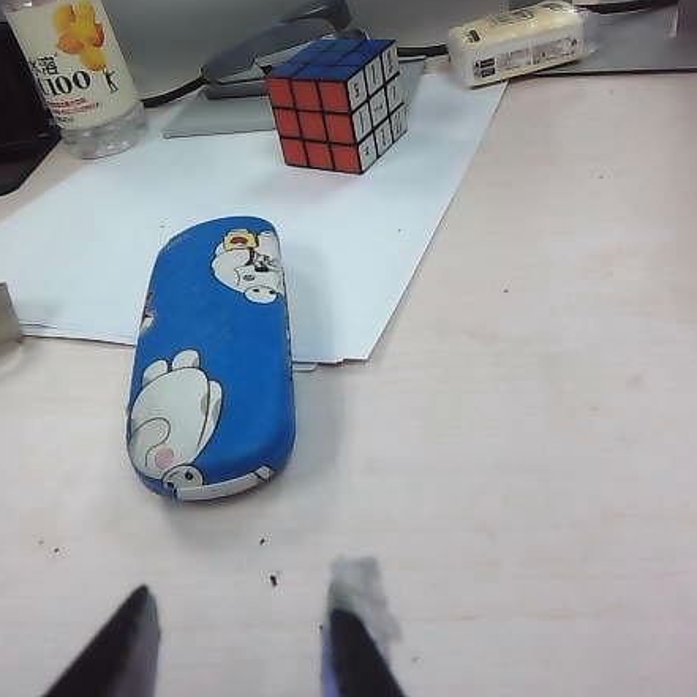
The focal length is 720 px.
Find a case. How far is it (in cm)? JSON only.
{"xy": [210, 395], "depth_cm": 25.3}
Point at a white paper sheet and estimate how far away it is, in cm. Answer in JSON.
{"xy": [73, 255], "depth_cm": 42.4}
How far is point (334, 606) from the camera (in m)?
0.216
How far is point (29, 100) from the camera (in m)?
0.593
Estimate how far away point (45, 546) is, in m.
0.258
